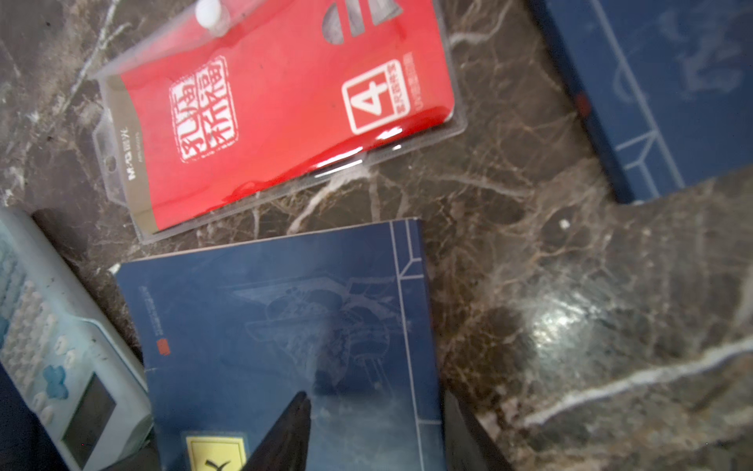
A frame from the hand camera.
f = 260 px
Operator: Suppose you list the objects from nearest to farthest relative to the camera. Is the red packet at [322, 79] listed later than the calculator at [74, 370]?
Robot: no
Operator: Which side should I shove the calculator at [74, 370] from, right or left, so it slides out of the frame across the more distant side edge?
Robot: left
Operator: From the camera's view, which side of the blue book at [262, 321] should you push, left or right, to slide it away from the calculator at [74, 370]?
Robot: left
